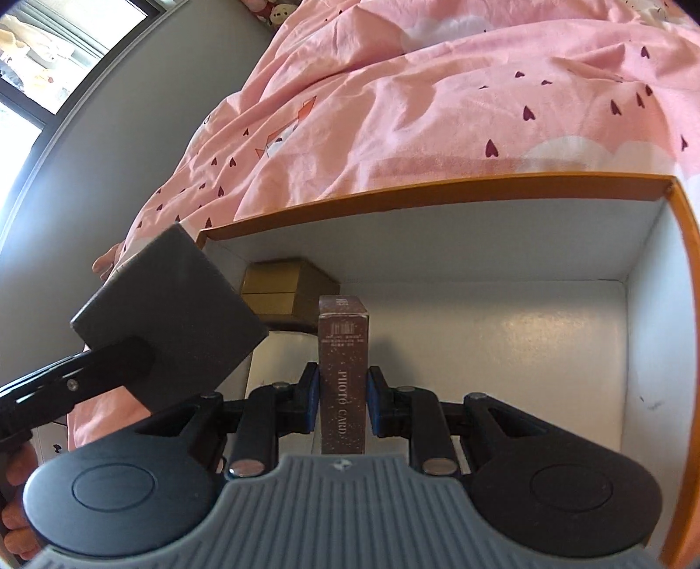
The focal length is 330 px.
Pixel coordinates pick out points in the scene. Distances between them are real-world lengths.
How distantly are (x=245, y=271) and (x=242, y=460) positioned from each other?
226 millimetres

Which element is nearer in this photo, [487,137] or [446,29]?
[487,137]

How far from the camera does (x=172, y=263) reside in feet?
0.436

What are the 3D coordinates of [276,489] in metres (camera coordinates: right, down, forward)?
(-0.012, 0.033, 0.049)

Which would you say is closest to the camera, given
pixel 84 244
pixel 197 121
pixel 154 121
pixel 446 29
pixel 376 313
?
pixel 376 313

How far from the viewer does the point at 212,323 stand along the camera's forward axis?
142mm

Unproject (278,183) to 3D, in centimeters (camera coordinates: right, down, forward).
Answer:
(-7.2, -12.2, 33.9)

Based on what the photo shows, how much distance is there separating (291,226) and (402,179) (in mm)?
101

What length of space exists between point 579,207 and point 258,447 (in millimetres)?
157

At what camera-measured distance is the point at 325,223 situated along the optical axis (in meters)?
0.189

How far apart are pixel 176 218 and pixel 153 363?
371 mm

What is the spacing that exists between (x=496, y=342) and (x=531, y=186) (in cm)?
12.0

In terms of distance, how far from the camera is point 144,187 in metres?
1.135

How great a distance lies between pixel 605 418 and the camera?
0.485 feet

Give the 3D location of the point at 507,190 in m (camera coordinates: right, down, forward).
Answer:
(0.071, -0.046, 0.126)

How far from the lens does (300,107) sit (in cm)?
40.3

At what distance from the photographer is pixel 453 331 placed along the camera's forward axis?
0.739ft

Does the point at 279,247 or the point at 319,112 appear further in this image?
the point at 319,112

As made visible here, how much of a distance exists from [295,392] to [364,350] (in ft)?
0.108

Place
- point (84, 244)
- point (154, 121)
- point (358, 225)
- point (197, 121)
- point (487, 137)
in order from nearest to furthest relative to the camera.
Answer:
point (358, 225), point (487, 137), point (84, 244), point (154, 121), point (197, 121)

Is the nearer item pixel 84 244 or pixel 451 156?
pixel 451 156

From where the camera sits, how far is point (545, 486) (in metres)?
0.044

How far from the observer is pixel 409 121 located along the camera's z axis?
26.6 centimetres
